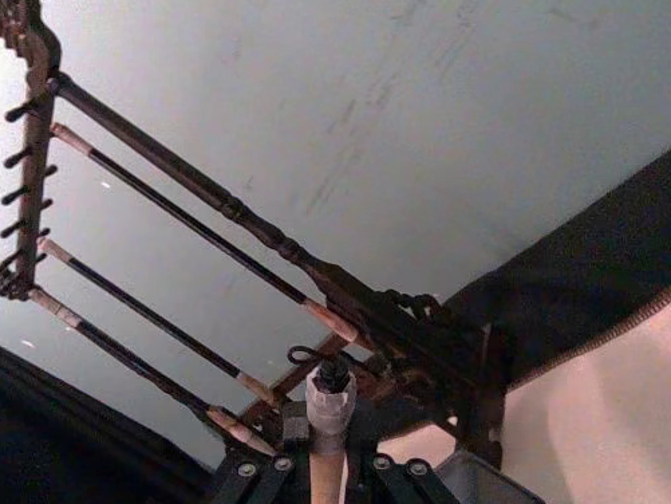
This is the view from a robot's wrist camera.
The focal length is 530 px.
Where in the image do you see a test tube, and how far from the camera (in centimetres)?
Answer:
I can't see the test tube here.
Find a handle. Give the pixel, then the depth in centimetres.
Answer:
327,464, 15.5 cm
